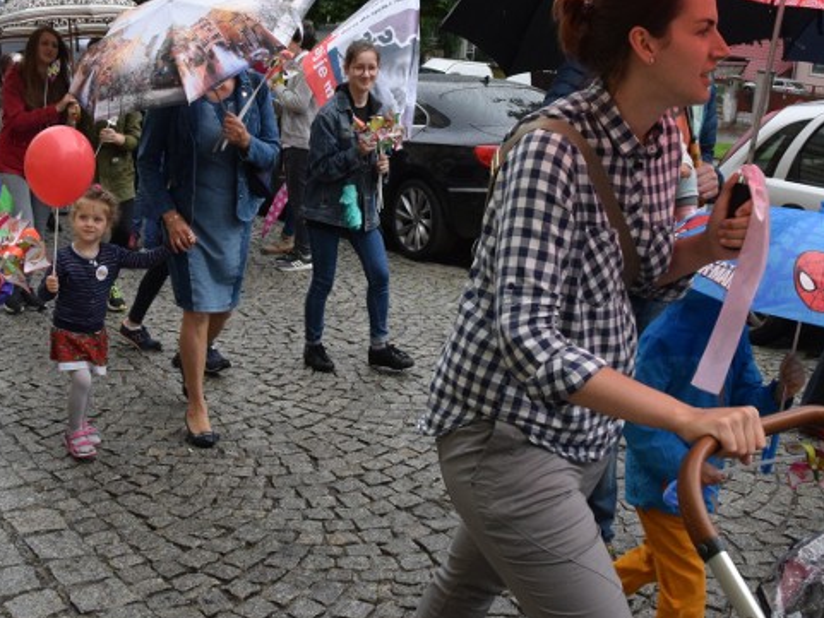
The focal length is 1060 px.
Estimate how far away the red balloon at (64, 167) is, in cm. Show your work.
Endpoints: (59, 124), (59, 208)
True size ≈ 33.3 cm
Size in the image = 208 − 124 = 84 px
Depth = focal length × true size ÷ size in the image = 1060 × 33.3 ÷ 84 = 420.2 cm
